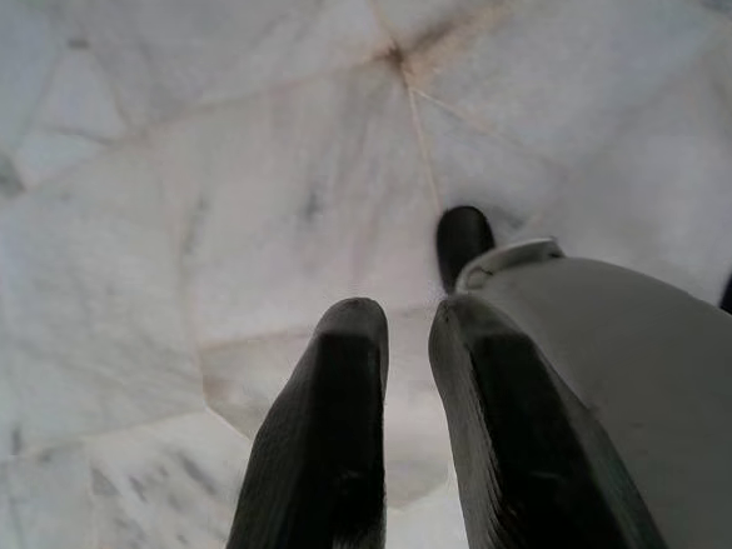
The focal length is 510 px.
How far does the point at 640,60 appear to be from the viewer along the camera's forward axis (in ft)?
1.93

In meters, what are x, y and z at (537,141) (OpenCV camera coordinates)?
(0.209, -0.161, 0.617)

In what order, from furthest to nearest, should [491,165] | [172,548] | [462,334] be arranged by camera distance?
[172,548], [491,165], [462,334]

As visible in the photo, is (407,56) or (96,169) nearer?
(407,56)

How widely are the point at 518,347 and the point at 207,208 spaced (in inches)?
27.64

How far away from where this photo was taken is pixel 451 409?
0.280 ft

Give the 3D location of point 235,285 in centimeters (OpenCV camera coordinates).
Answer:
(-18.3, 1.6, 72.0)

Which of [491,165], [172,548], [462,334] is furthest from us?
[172,548]

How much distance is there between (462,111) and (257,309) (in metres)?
0.38

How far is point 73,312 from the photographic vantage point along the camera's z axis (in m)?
0.81

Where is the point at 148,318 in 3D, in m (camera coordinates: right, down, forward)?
(-0.326, 0.066, 0.765)

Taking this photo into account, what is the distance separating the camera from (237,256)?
0.72 m

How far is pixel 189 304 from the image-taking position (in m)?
0.74

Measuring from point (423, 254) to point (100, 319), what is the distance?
514mm

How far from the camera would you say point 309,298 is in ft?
2.27

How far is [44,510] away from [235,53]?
0.79m

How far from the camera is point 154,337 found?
76.4 cm

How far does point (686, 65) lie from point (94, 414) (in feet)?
3.12

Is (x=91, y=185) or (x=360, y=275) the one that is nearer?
(x=360, y=275)

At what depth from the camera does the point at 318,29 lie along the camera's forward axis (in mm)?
666

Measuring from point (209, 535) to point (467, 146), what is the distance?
2.211 ft

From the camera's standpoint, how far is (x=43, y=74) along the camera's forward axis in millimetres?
813

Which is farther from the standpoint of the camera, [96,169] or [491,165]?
[96,169]
